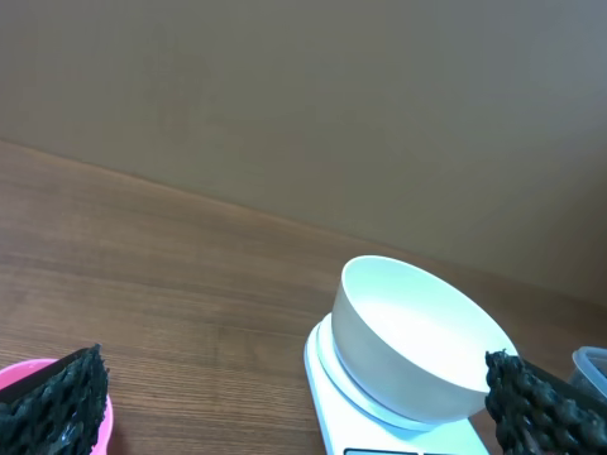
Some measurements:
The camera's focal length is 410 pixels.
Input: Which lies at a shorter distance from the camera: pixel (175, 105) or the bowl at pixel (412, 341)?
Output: the bowl at pixel (412, 341)
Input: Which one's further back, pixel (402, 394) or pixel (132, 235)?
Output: pixel (132, 235)
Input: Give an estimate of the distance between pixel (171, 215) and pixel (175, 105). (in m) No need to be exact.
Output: 0.15 metres
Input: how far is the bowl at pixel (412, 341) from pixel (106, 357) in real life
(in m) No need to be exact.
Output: 0.28 metres
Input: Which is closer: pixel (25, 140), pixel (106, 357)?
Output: pixel (106, 357)
